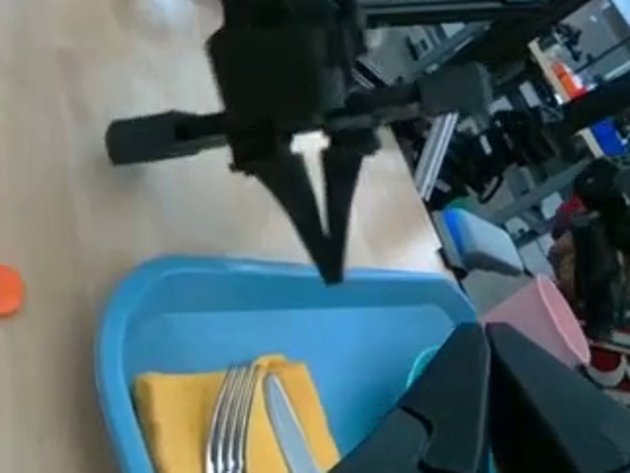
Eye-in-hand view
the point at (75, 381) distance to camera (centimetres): 25.9
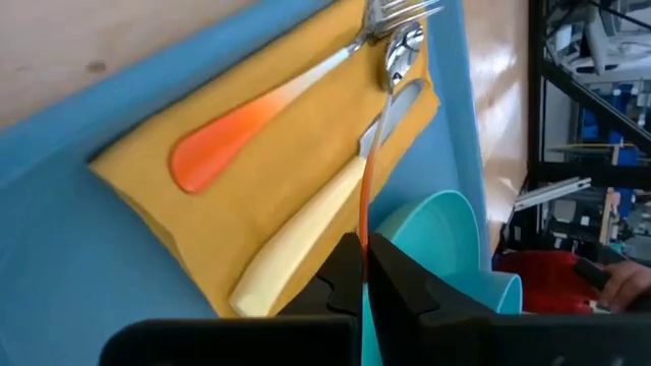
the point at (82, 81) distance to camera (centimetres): 10.2
